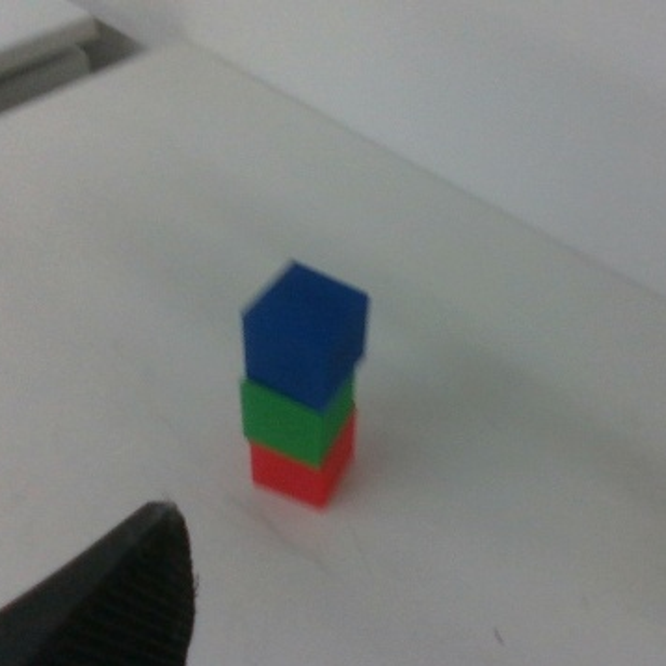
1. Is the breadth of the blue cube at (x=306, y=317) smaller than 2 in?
no
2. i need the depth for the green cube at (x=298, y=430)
approximately 18.8 in
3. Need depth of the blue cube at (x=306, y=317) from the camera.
approximately 17.4 in
